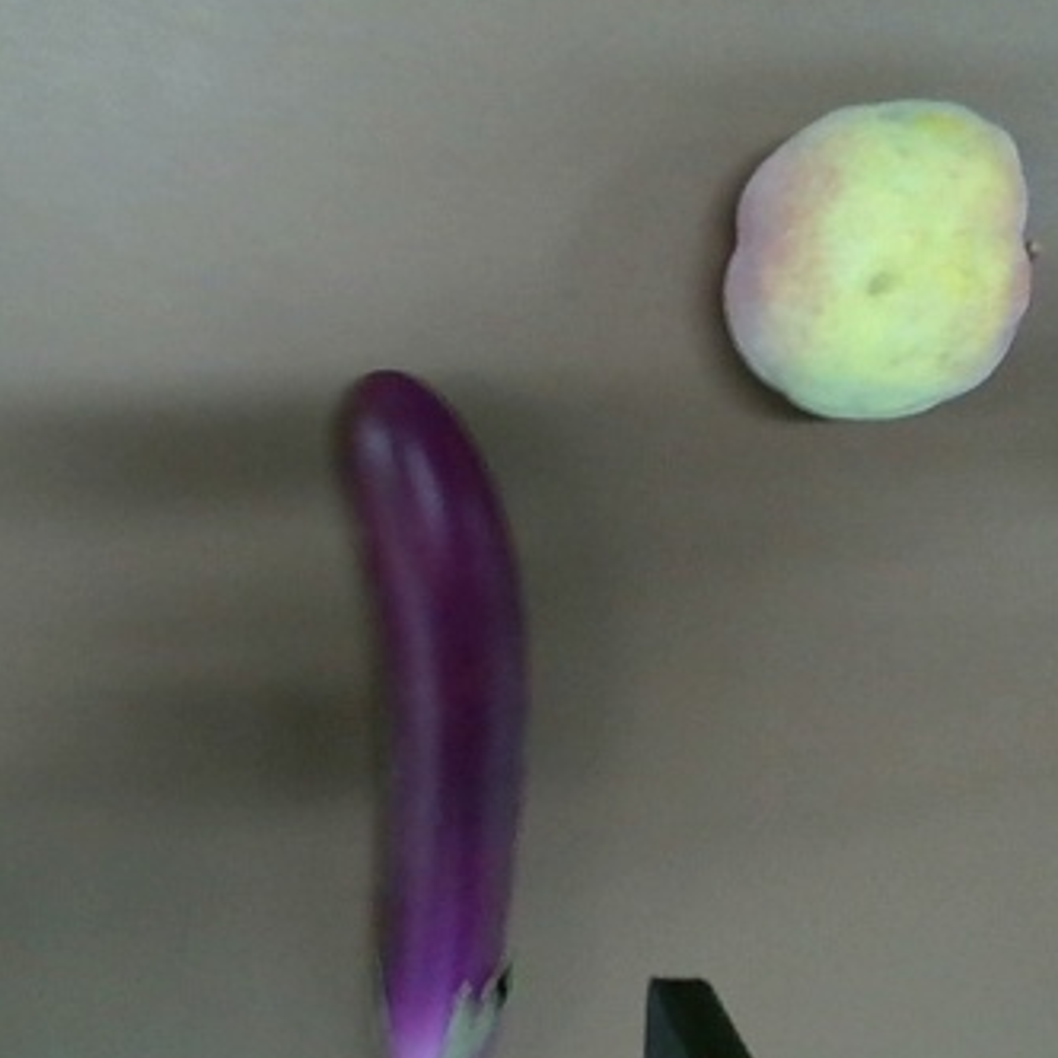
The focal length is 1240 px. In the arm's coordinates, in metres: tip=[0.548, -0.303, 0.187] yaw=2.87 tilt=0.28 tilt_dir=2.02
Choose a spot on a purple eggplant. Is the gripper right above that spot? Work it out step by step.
Purple eggplant: pixel (422, 495)
Spot straight below the gripper: (199, 560)
Offset right in the image ~ 0.057 m
Offset up in the image ~ 0.024 m
Image right, in the arm's axes = (cos(yaw), sin(yaw)) = (cos(2.87), sin(2.87)) = (-0.963, 0.268)
Image up, in the arm's axes = (-sin(yaw), cos(yaw)) = (-0.268, -0.963)
Move = offset right * image right + offset up * image up = 0.057 * (-0.963, 0.268) + 0.024 * (-0.268, -0.963) = (-0.061, -0.008) m
Goal = tip + move = (0.548, -0.303) + (-0.061, -0.008) = (0.487, -0.311) m
Distance to move = sqrt((-0.061)**2 + (-0.008)**2) = 0.062 m
Lined up (within 0.02 m)? 0.062 >= 0.02, so no
